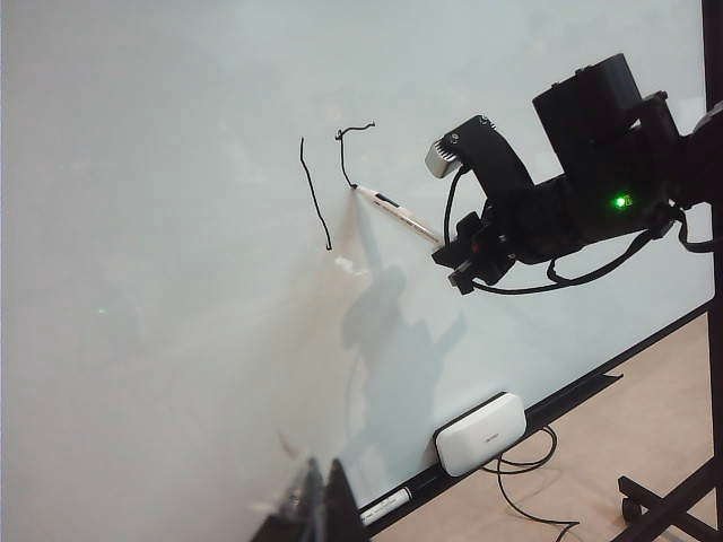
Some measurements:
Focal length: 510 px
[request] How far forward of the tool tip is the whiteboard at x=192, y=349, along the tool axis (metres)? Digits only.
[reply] 0.330
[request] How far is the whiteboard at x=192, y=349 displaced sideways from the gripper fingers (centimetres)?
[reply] left: 16.6
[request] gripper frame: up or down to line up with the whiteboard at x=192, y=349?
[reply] down
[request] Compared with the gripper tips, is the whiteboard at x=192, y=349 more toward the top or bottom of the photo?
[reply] top
